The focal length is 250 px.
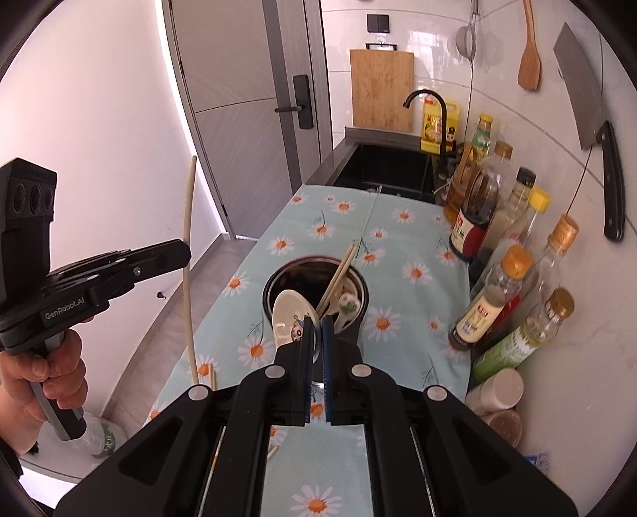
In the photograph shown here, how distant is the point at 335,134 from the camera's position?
3.359 feet

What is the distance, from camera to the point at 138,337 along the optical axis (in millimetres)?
1246

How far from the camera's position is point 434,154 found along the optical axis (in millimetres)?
829

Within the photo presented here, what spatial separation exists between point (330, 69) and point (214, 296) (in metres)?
1.501

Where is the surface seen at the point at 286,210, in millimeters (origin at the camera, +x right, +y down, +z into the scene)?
(-75, -138, 619)

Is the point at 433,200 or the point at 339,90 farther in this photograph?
the point at 339,90

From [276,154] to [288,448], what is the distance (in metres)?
1.298

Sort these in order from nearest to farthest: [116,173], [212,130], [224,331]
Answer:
[224,331]
[116,173]
[212,130]

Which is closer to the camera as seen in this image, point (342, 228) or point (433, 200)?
point (342, 228)

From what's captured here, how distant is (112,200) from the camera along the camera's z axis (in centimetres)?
94.3

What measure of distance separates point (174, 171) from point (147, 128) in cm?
36.1

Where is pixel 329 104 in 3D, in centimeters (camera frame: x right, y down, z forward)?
(6.2, -71.1, 92.0)

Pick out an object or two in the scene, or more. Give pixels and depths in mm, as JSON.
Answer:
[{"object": "holder", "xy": [358, 286], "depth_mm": 252}, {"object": "spoon", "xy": [289, 314], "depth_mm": 138}]

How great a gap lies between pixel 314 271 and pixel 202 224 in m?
1.655

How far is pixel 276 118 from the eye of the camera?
106.3 cm

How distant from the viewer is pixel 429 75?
2.168 ft

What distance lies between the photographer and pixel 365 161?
3.186 feet

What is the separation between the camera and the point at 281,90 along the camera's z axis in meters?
0.932
